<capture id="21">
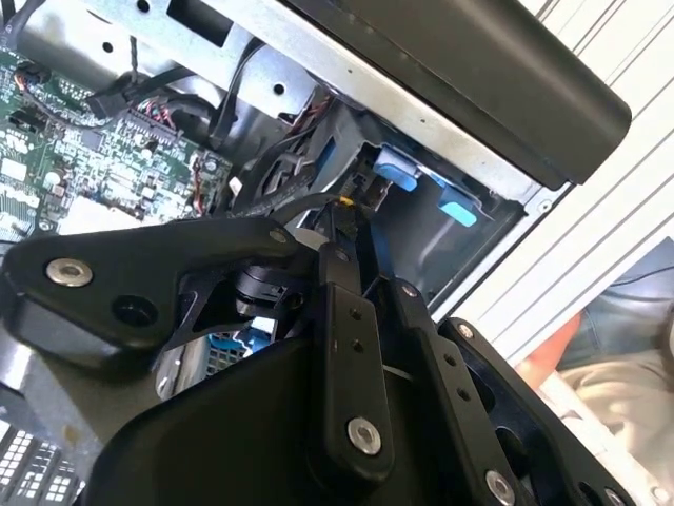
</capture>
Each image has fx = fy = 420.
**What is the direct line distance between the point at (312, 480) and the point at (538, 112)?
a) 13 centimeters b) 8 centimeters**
a)

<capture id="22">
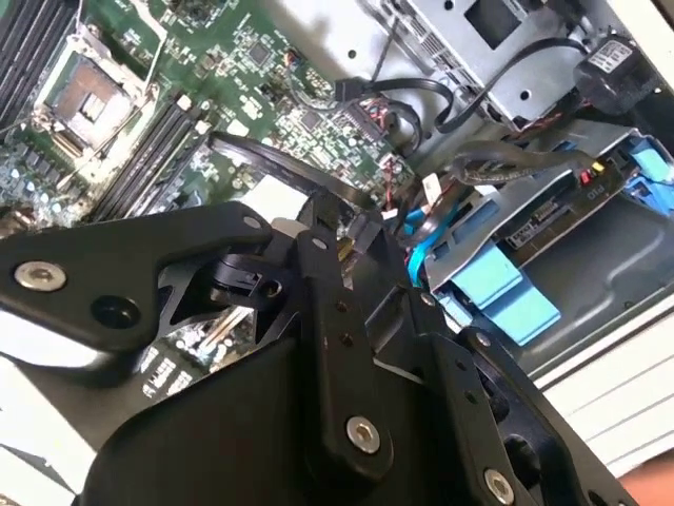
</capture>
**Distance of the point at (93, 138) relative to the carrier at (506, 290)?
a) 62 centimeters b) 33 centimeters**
b)

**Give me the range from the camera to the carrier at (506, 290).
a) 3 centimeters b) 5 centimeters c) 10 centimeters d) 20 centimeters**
d)

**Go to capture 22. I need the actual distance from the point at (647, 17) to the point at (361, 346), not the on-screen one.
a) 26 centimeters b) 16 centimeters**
b)

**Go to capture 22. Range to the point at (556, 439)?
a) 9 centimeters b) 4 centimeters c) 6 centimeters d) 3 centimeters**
a)

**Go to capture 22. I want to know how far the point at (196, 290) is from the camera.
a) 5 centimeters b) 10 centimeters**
b)

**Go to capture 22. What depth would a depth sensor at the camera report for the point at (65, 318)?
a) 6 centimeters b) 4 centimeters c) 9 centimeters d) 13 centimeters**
a)

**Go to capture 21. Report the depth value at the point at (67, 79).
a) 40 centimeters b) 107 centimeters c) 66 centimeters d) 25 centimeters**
d)

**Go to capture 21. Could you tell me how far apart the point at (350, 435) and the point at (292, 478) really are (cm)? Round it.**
1 centimeter

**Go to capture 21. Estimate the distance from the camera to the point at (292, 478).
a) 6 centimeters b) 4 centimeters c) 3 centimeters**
a)

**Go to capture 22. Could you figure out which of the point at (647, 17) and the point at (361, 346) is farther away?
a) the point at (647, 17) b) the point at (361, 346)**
a)

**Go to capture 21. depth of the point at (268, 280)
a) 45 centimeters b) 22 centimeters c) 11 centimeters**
c)

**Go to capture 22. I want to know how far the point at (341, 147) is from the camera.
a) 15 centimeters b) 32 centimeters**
b)

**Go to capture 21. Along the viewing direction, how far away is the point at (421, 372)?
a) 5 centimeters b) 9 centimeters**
b)

